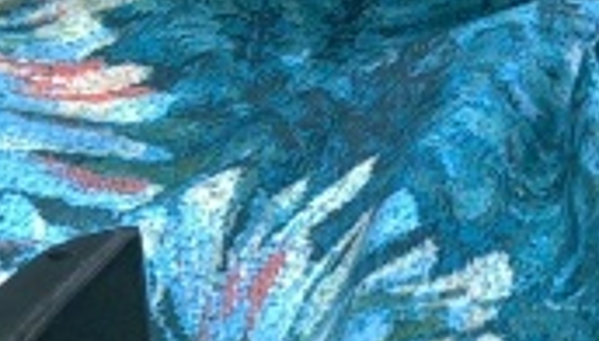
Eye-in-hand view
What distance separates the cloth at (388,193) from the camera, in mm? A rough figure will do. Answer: About 124 mm.
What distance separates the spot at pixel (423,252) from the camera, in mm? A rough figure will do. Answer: About 115 mm.
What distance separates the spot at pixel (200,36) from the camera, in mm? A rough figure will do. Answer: About 177 mm.
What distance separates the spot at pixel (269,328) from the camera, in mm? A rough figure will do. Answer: About 130 mm.
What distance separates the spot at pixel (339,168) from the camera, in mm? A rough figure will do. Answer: About 148 mm.
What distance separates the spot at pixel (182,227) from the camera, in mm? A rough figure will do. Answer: About 144 mm.
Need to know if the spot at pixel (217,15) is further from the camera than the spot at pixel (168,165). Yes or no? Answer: Yes.
